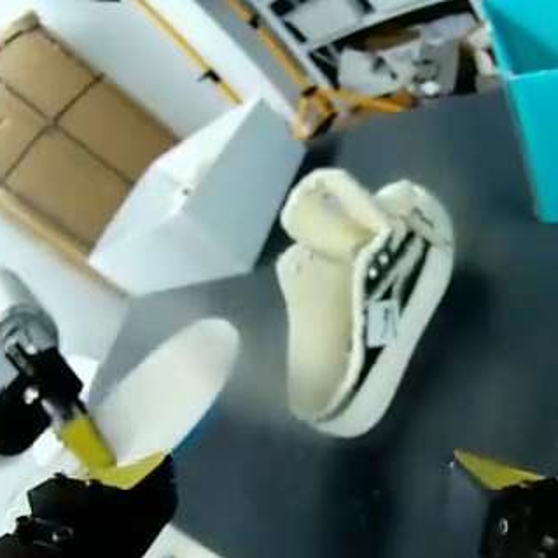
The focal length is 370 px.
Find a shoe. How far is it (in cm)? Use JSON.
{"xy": [357, 292], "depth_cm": 26.3}
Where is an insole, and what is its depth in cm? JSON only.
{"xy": [163, 378], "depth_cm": 26.2}
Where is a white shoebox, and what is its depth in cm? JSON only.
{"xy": [217, 195], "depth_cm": 47.8}
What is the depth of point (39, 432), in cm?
25.6
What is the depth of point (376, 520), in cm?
26.0
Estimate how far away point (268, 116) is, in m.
0.55
